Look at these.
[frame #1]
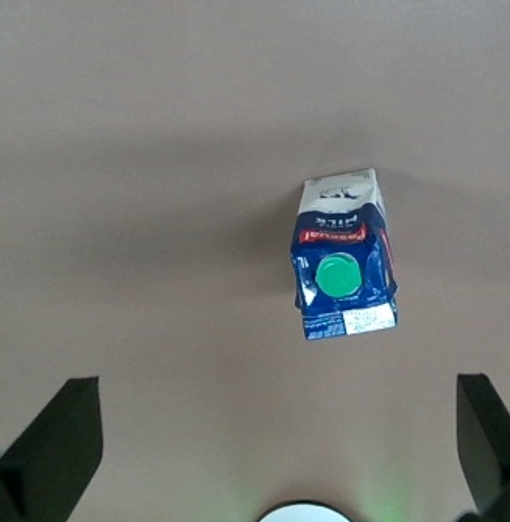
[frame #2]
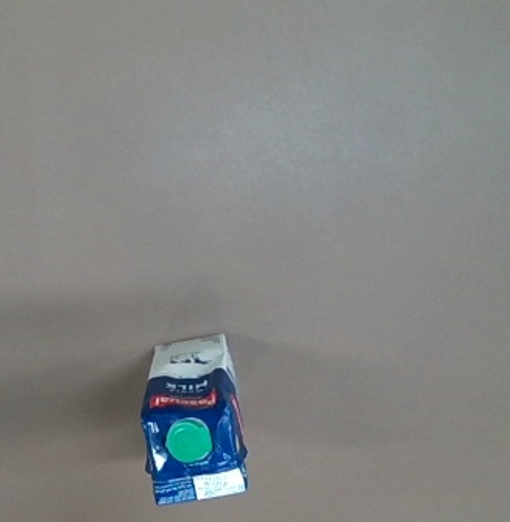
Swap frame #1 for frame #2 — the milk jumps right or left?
left
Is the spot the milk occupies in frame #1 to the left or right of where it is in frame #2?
right
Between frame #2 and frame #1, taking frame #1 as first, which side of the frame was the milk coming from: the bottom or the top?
the top
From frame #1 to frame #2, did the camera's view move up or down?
up
